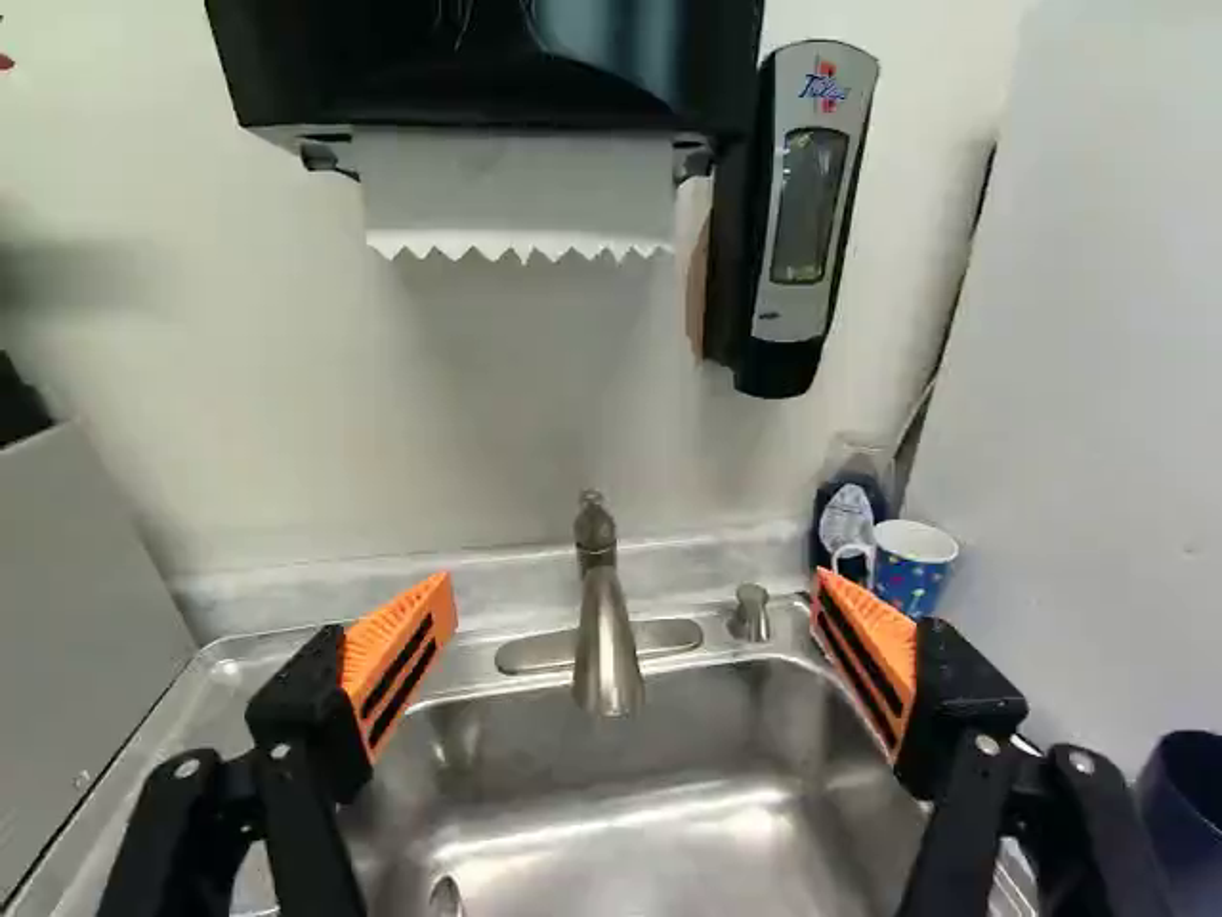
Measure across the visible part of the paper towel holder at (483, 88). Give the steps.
Physical size ≈ 28.5 cm
Edge pixels: (230, 88), (753, 88)
Apparent size = 753 − 230 = 523 px
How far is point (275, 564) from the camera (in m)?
0.575
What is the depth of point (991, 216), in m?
0.447
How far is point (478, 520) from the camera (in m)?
0.591
